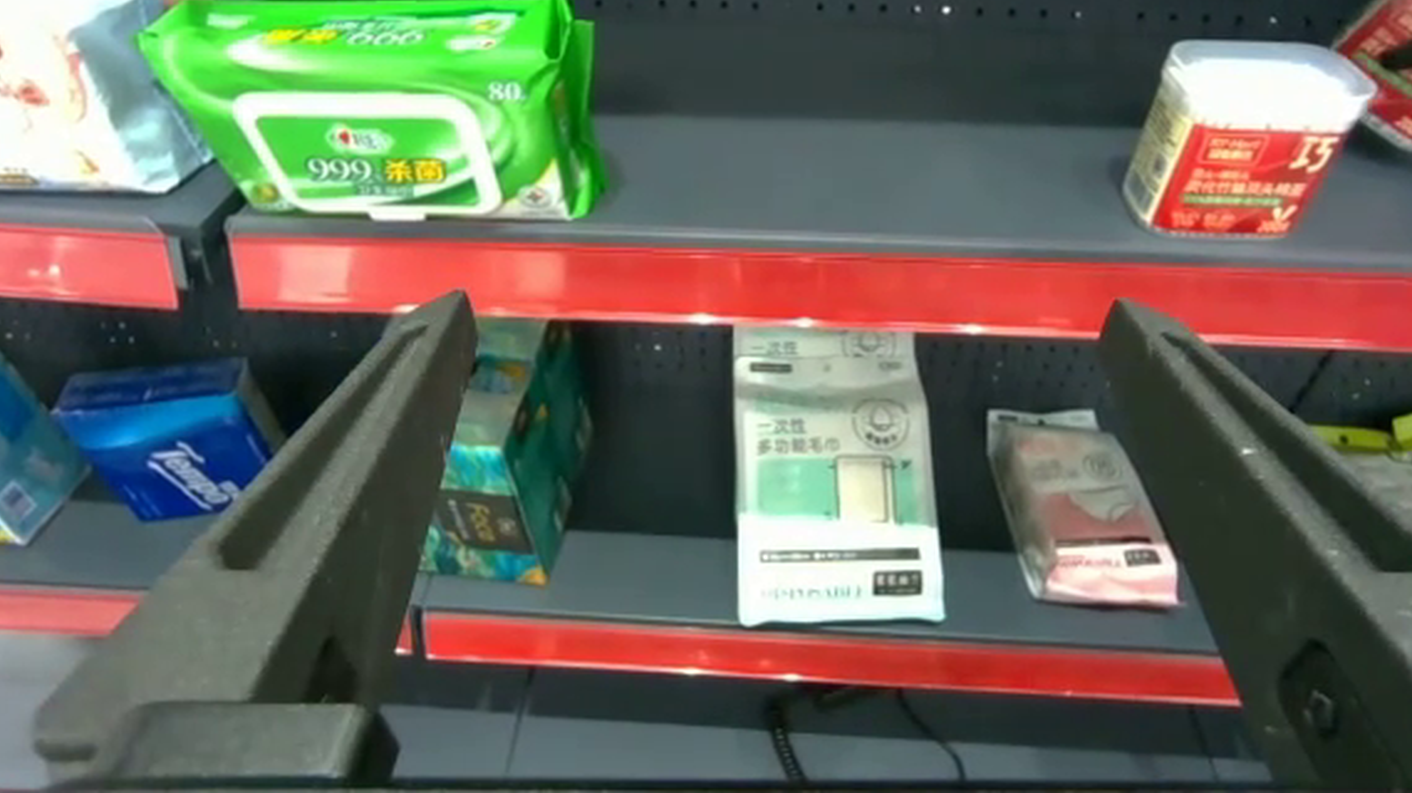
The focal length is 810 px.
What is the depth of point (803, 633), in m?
0.68
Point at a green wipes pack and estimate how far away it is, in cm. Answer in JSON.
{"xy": [395, 110], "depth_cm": 36.9}
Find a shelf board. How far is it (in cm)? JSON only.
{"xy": [48, 246], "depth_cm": 44.1}
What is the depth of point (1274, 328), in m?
0.41
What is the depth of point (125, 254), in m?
0.43
